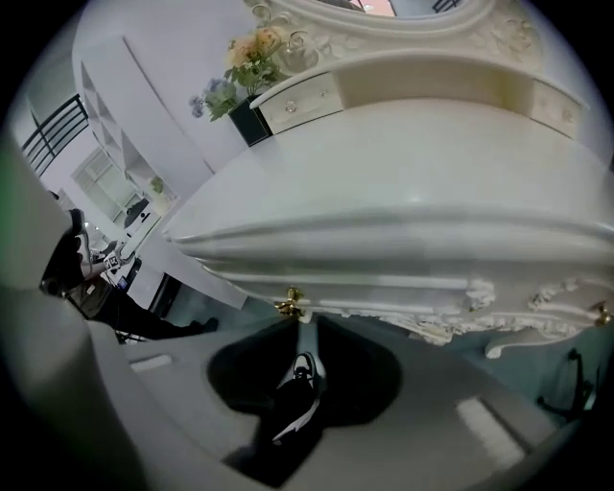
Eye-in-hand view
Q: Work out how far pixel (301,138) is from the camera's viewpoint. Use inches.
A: 6.0
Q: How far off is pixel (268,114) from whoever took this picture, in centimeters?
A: 24.1
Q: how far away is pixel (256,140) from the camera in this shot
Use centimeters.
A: 33.2
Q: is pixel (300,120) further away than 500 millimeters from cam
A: No.
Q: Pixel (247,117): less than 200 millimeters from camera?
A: No.
